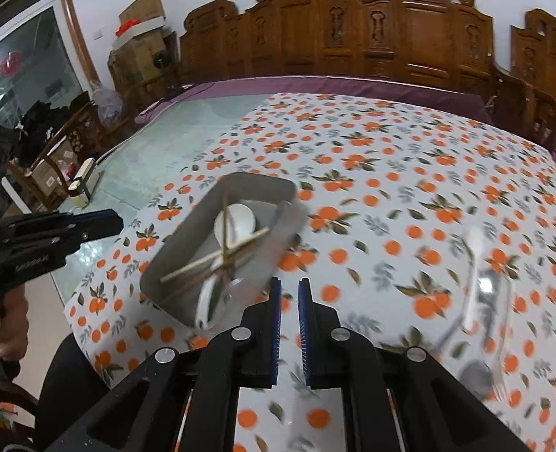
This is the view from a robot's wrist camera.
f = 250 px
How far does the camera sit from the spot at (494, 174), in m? 0.307 m, roughly.
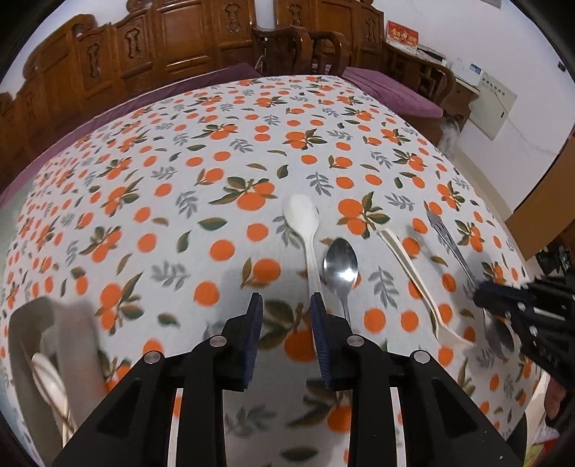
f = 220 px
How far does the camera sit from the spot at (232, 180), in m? 0.226 m, roughly.
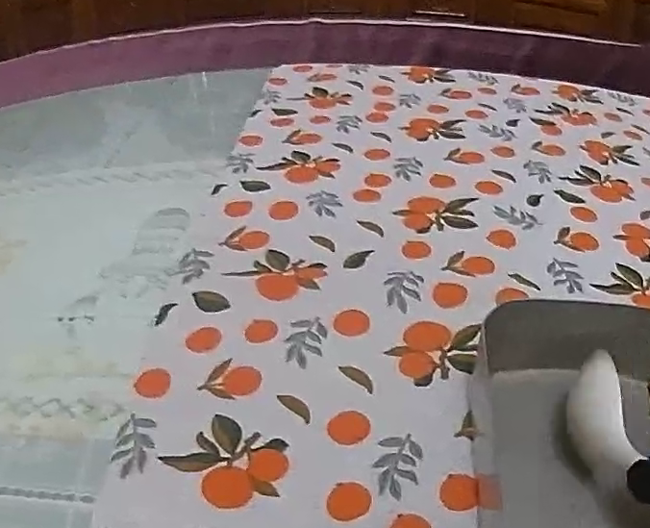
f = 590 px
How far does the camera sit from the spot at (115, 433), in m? 0.307 m, roughly.
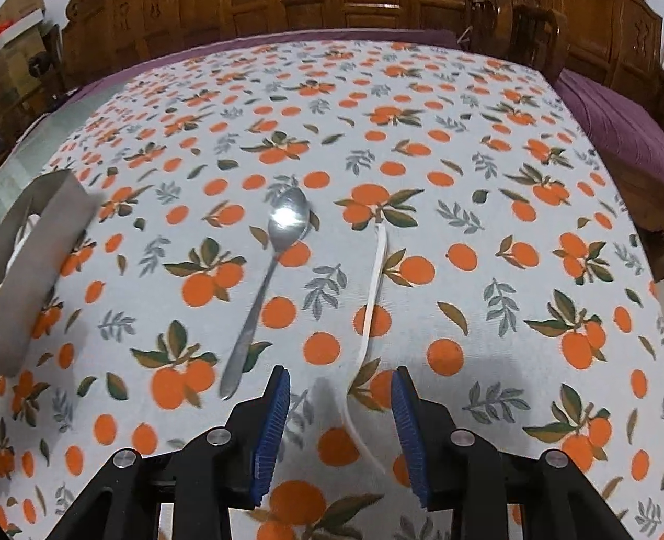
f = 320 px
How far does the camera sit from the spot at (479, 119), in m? 0.299 m, roughly.
